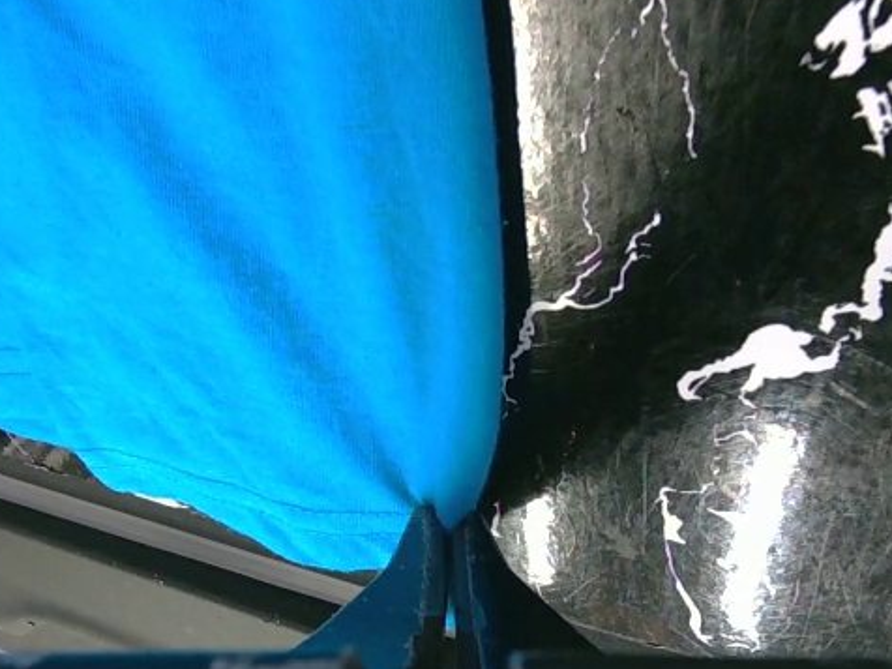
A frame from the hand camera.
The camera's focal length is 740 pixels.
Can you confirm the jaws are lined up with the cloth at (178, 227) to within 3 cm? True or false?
false
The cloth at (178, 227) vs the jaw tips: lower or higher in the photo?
higher
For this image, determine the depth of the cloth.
12.2 cm
